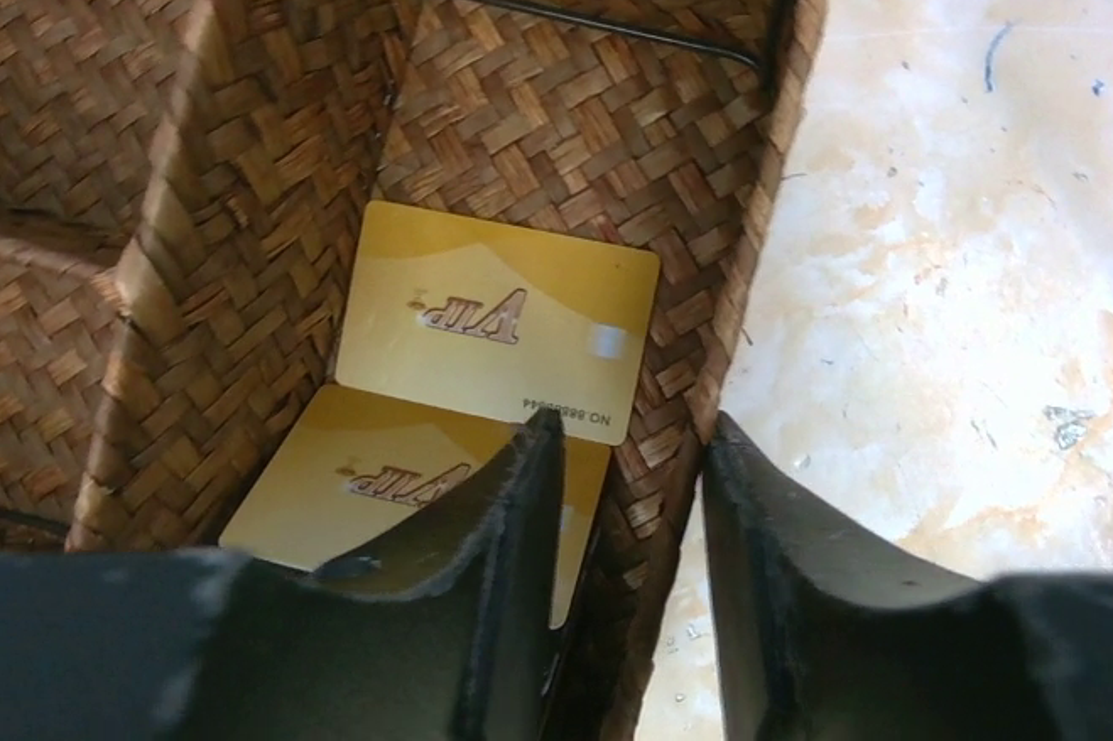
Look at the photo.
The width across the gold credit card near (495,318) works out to 5.4 cm.
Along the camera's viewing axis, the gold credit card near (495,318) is 20.5 cm out.
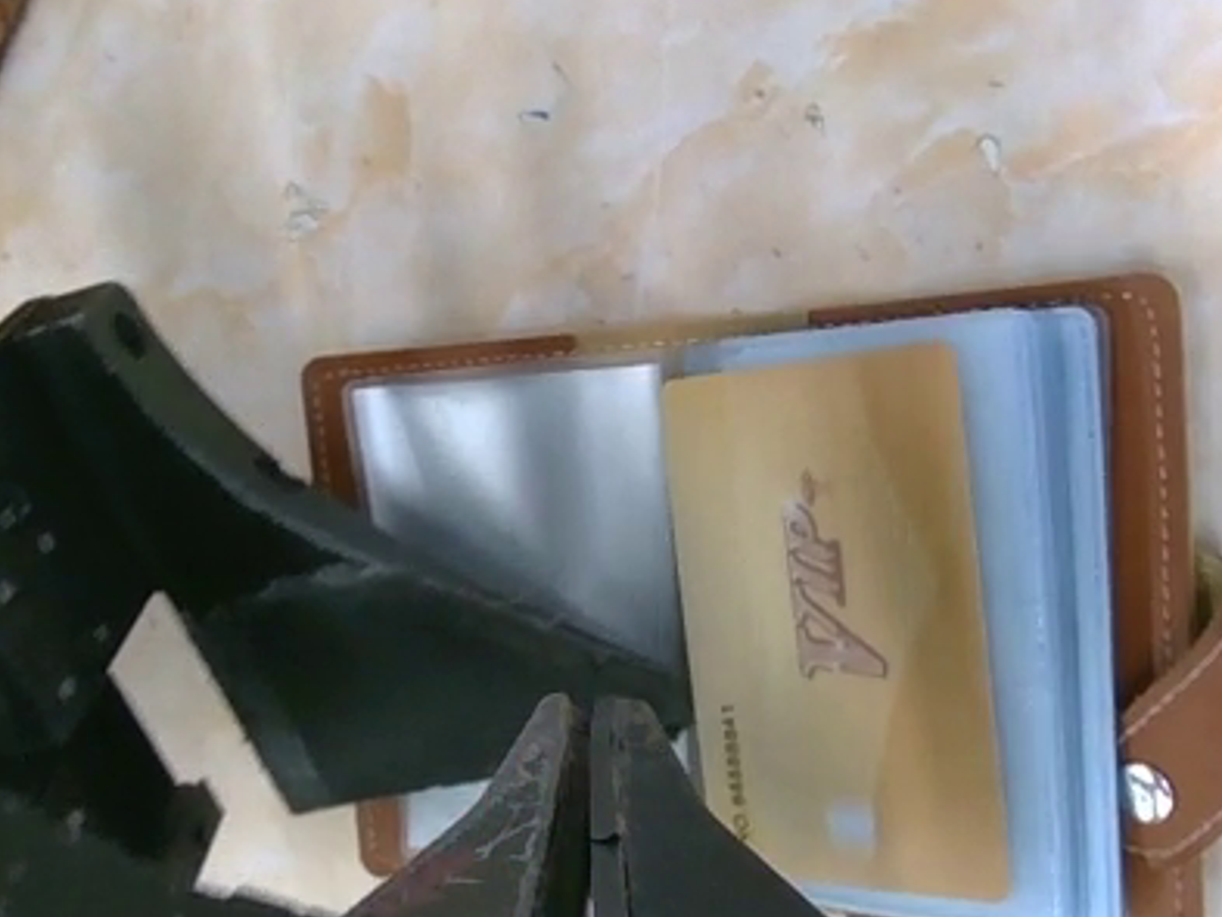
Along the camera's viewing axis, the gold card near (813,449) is 21.2 cm out.
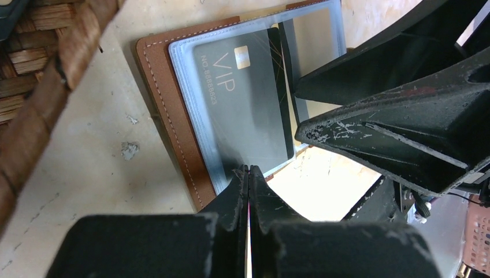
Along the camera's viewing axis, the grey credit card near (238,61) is 13.6 cm out.
